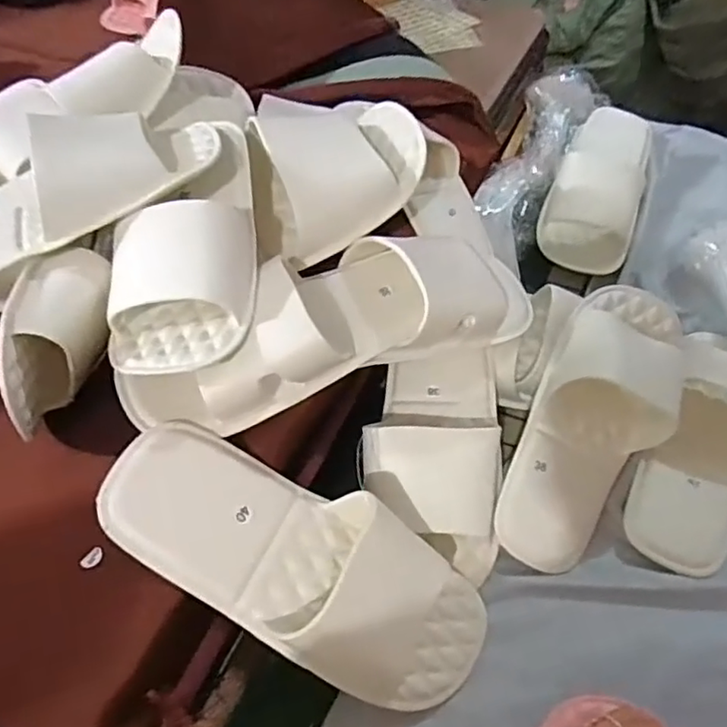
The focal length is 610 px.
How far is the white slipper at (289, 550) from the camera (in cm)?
38.9
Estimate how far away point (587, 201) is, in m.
0.636
